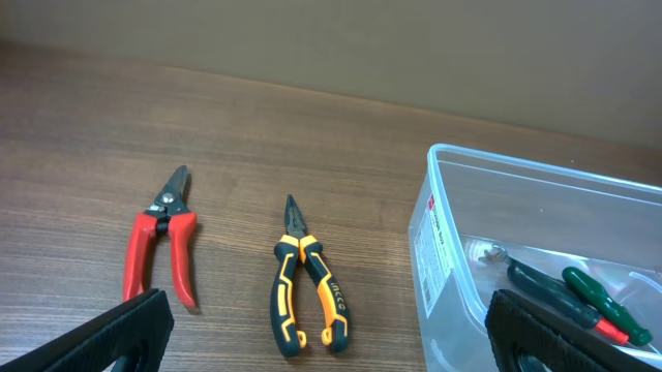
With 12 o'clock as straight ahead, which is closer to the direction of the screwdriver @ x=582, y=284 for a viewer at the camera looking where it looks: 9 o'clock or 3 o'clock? 3 o'clock.
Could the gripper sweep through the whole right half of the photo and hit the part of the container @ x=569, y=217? Yes.
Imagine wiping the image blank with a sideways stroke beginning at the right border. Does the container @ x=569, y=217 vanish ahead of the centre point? Yes.
